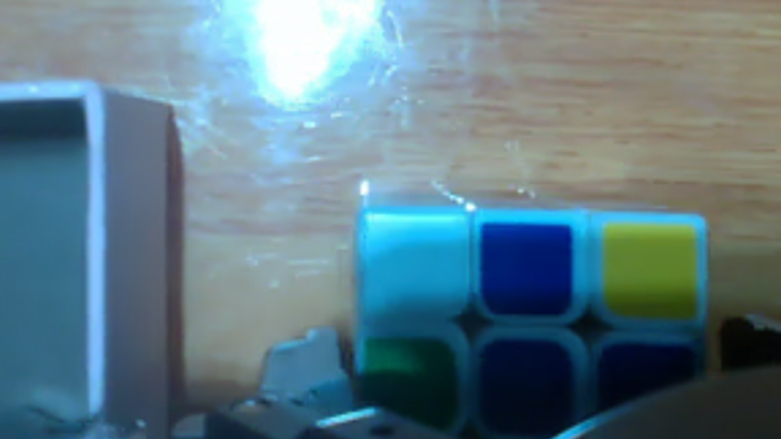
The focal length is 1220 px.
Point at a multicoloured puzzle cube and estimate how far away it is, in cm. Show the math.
Pixel: (530, 307)
Opposite edges: (359, 324), (703, 330)
Size in pixels = √((703 − 359)² + (330 − 324)²) = 344 px
True size ≈ 5.4 cm
Distance from the camera = focal length × true size ÷ size in pixels = 1220 × 5.4 ÷ 344 = 19.2 cm
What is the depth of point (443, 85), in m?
0.25
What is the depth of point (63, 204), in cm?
25.1
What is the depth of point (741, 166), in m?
0.25
